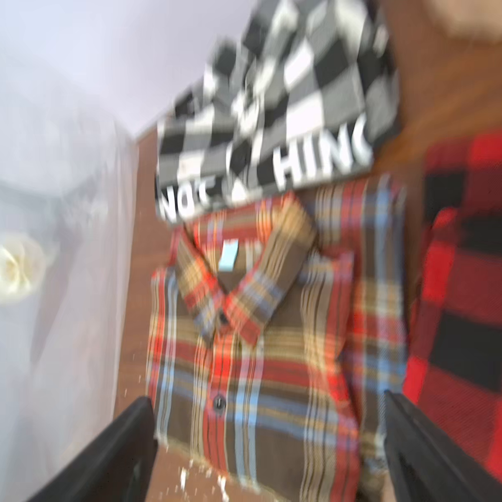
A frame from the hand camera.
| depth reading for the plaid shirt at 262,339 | 272 mm |
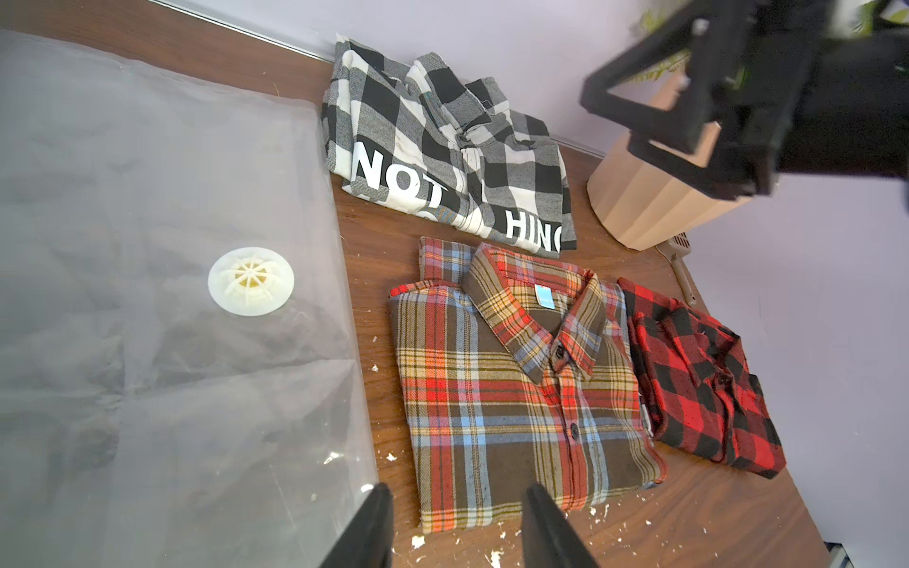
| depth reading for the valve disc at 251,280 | 237 mm |
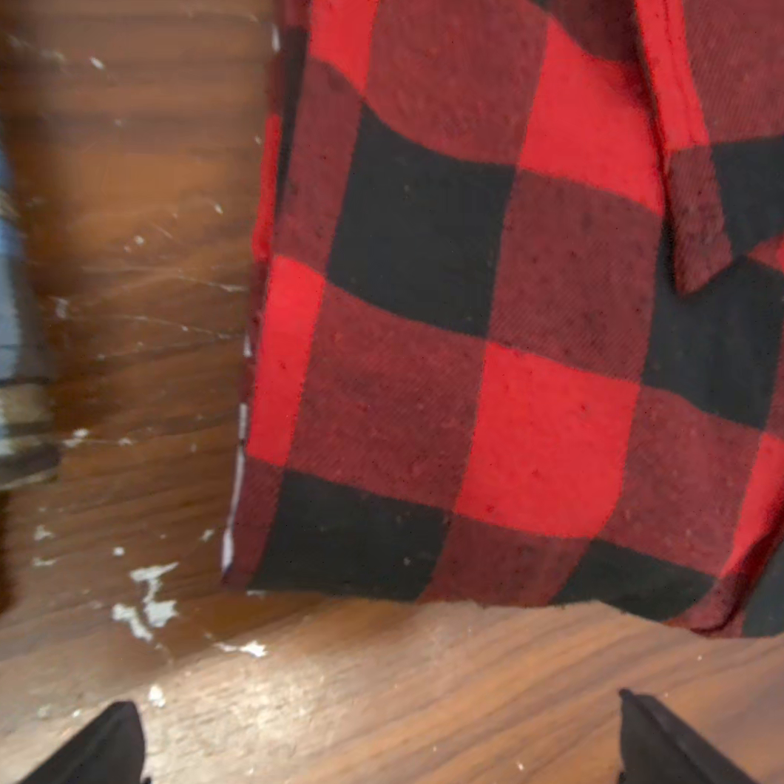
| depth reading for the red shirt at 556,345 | 126 mm |
